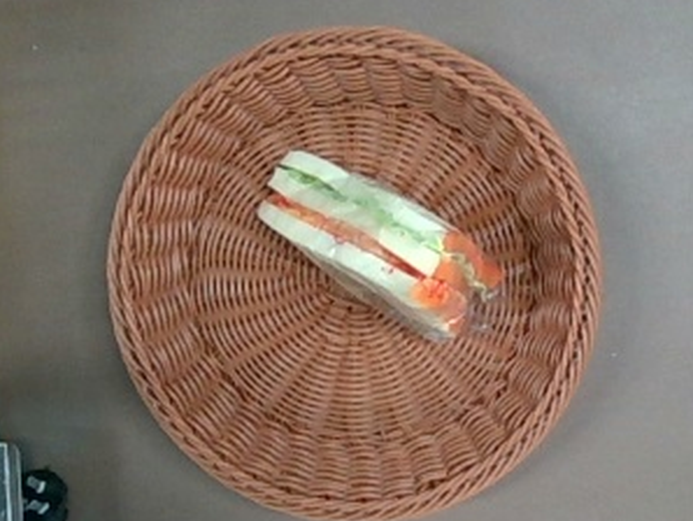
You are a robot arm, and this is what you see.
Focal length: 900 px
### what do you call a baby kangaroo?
A joey

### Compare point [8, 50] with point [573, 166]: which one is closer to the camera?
It's point [573, 166].

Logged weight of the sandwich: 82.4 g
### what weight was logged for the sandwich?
82.4 g

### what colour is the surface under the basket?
The surface is grey.

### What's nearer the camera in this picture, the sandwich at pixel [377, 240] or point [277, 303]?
Pretty sure it's the sandwich at pixel [377, 240].

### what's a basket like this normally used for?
Holding or serving food

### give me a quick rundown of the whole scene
A round brown woven basket sits on a plain flat surface with a sandwich in clear wrap lying inside it. Part of a dark object is visible at the bottom left edge.

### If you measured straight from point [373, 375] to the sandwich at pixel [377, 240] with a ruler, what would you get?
It's about 0.135 m.

